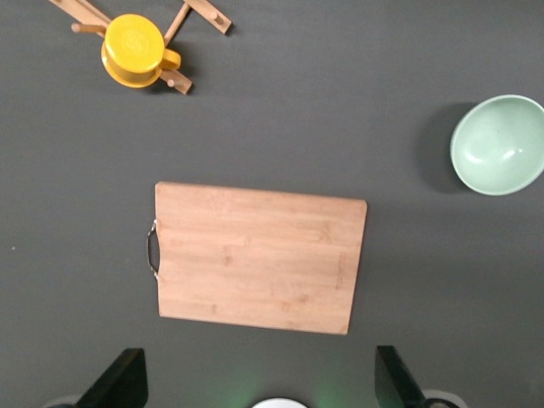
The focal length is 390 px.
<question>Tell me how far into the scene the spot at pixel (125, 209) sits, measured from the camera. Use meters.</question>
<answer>around 0.649 meters</answer>
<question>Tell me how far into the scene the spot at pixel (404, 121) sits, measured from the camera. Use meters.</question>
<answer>around 0.575 meters</answer>
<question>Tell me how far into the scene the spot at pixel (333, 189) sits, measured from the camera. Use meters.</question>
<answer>around 0.611 meters</answer>
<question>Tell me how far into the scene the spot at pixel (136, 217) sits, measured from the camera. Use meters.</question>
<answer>around 0.651 meters</answer>
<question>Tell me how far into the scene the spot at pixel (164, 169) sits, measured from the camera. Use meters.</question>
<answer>around 0.625 meters</answer>
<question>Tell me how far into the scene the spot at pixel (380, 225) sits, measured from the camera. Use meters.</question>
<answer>around 0.619 meters</answer>
